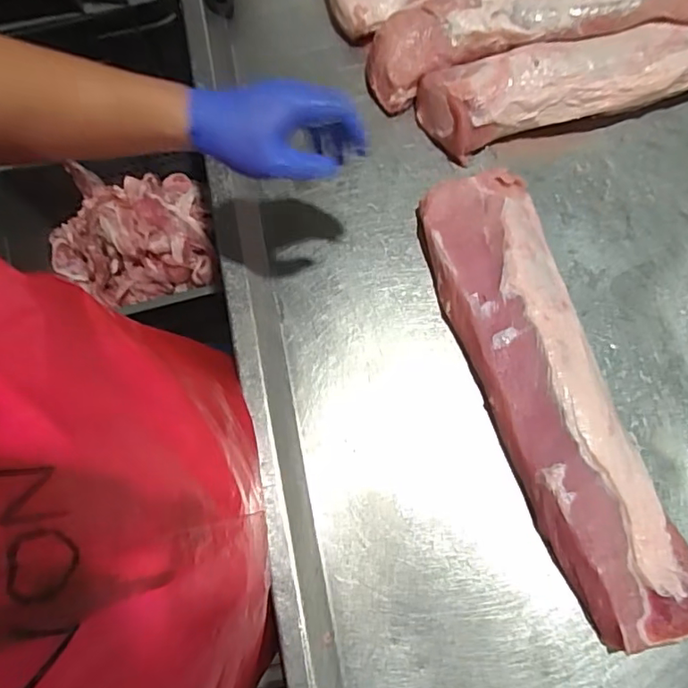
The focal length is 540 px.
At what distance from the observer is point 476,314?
1.867 ft

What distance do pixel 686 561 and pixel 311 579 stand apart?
14.35 inches

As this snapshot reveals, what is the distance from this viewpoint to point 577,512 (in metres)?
0.492

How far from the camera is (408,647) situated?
0.510 meters

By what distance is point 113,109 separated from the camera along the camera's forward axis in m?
0.446

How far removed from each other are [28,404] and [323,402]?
0.368m

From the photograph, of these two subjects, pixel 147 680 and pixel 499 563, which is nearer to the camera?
pixel 147 680

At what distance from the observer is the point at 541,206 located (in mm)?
650

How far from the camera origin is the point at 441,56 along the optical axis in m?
0.672

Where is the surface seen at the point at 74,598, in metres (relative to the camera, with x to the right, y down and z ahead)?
(-0.115, 0.110, 0.235)

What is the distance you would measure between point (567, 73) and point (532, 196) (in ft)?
0.476

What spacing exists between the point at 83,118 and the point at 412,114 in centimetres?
40.7

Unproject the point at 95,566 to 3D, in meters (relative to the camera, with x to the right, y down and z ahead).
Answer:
(-0.112, 0.102, 0.249)

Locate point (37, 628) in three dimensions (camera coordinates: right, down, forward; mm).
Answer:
(-121, 114, 217)

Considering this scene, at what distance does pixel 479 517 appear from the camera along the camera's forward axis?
21.78 inches

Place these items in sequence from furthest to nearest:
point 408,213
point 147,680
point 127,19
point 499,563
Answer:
1. point 127,19
2. point 408,213
3. point 499,563
4. point 147,680

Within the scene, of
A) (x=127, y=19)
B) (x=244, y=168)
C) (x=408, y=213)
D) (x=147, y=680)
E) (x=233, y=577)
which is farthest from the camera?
(x=127, y=19)

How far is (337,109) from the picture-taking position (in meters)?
0.469

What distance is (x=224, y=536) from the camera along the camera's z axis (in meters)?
0.352

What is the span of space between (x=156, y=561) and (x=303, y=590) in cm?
27.0

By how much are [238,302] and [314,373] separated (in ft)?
0.369

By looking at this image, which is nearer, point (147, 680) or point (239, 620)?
point (147, 680)

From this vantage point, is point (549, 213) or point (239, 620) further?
point (549, 213)
